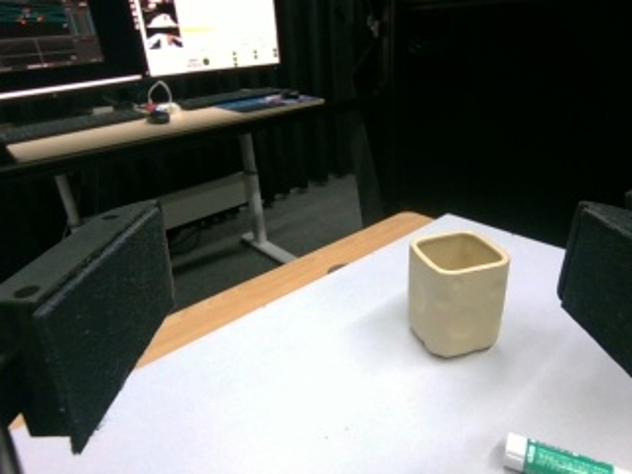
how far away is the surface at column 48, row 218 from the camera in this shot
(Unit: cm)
168.5 cm.
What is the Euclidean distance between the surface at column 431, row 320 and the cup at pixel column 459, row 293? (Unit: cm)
4.4 cm.
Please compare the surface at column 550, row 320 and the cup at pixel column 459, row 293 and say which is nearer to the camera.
The cup at pixel column 459, row 293.
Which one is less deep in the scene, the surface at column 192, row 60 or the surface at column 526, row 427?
The surface at column 526, row 427.
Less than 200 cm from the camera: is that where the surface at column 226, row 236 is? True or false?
False.
